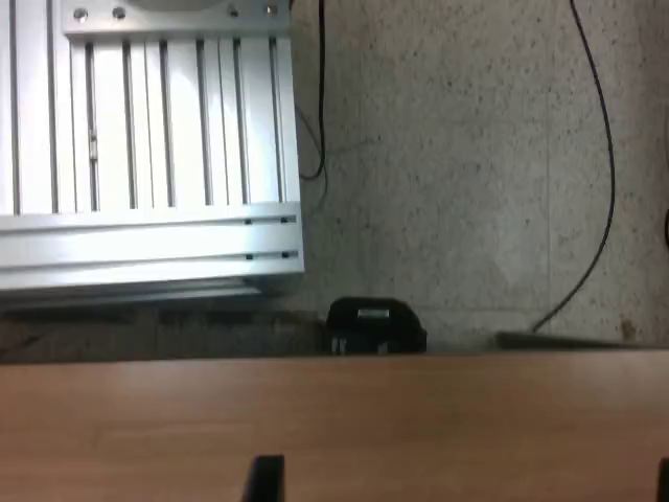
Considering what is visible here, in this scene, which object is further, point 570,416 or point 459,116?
point 459,116

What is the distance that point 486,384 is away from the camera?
589mm

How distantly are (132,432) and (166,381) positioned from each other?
0.170ft

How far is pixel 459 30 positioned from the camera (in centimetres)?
139.0

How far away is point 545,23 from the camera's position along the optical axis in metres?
1.413

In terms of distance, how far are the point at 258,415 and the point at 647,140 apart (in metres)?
1.192

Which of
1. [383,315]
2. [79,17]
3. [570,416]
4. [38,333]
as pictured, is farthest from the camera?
[38,333]

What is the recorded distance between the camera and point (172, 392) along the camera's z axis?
22.32 inches

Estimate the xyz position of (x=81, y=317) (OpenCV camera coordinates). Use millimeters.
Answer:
(-496, 126, 1264)

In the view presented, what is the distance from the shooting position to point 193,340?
50.38 inches

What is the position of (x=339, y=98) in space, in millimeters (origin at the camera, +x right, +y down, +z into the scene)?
(12, -326, 1349)

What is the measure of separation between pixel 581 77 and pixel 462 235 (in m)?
0.444

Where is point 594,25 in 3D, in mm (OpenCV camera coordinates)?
(574, -501, 1423)

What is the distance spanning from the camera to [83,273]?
508mm

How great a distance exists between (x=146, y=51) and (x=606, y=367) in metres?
0.502

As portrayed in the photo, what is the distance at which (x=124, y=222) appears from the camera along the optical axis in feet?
1.687

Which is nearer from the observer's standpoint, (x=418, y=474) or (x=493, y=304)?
(x=418, y=474)

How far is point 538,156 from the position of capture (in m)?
1.380

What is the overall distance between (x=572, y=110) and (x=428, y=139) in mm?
328

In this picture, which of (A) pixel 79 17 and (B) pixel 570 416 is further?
(B) pixel 570 416

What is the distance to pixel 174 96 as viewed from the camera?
0.555 metres

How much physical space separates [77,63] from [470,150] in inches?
38.08

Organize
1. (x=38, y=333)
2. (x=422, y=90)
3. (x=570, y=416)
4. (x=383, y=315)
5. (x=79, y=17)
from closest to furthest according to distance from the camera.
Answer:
(x=79, y=17) → (x=570, y=416) → (x=383, y=315) → (x=38, y=333) → (x=422, y=90)
